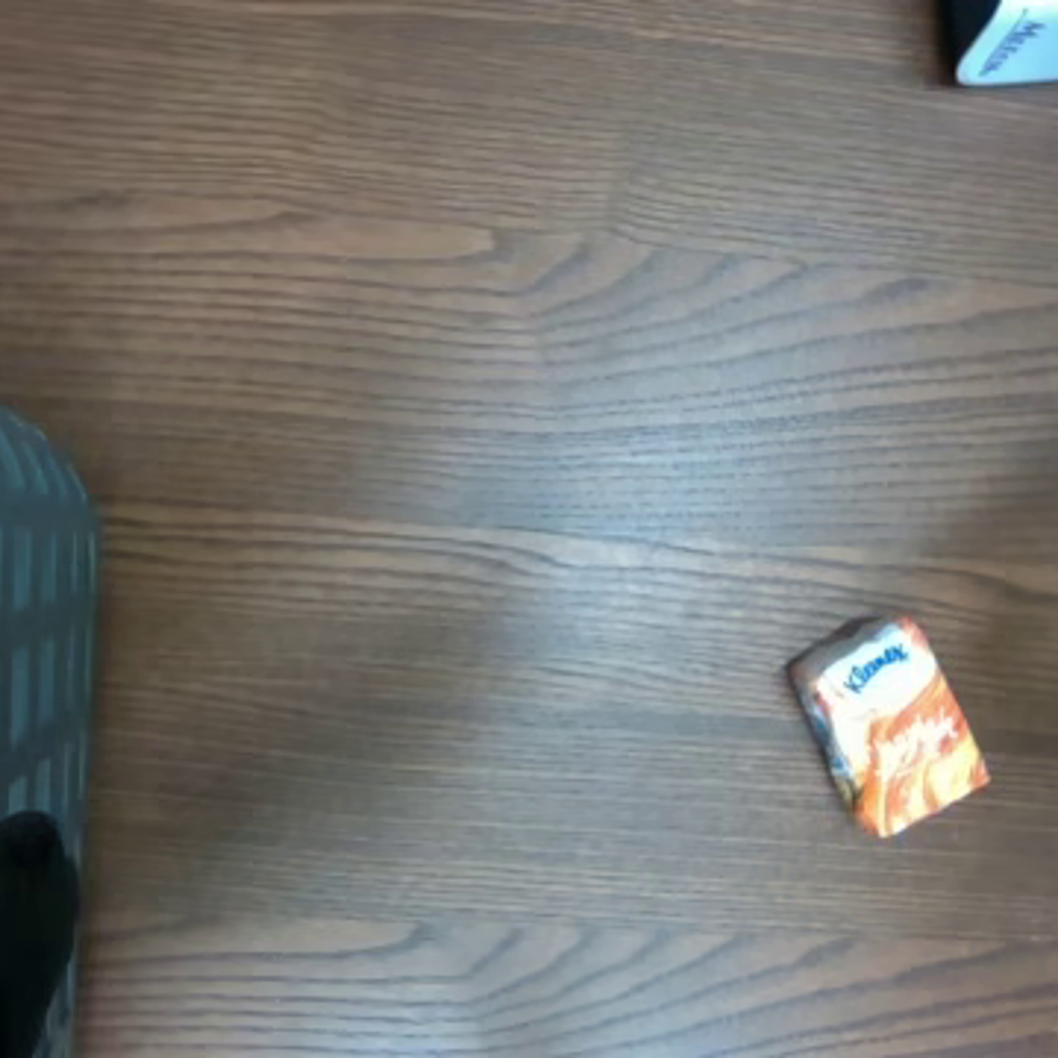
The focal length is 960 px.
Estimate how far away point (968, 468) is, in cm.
41.1
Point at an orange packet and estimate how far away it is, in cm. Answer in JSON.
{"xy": [891, 730], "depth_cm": 37.5}
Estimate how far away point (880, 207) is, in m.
0.409
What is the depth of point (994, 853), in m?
0.410
